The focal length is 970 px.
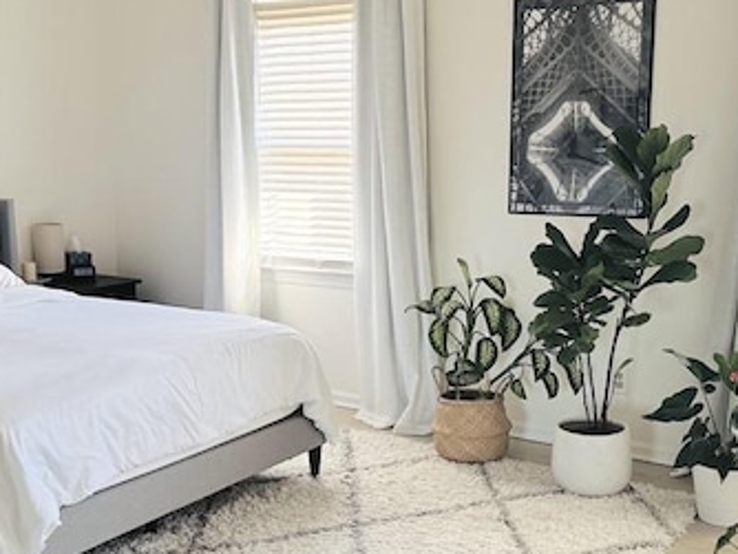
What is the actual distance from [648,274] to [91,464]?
8.22 feet

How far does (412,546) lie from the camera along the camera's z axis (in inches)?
135

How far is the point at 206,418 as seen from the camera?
347 cm

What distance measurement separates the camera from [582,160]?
4.25m

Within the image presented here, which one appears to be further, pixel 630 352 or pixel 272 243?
pixel 272 243

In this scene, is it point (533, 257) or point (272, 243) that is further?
point (272, 243)

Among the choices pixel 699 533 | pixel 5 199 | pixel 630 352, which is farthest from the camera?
pixel 5 199

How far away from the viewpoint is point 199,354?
139 inches

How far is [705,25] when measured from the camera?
393cm

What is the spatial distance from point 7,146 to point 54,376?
8.08 feet

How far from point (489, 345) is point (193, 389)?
1.47 meters

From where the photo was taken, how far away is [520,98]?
4.39 metres

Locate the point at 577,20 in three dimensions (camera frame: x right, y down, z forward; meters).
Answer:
(0.90, -1.10, 4.21)

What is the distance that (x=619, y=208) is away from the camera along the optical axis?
418cm

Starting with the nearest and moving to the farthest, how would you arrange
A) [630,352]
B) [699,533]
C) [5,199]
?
[699,533] < [630,352] < [5,199]

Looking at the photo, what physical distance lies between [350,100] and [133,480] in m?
2.41

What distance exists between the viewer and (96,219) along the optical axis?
572cm

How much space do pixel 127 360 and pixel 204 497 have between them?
651mm

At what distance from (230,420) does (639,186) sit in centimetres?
180

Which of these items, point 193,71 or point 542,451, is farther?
point 193,71

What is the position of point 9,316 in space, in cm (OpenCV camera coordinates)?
(-149, 17, 404)

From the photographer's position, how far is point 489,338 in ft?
14.5

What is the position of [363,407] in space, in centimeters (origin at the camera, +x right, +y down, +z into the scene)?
(-3, 67, 494)
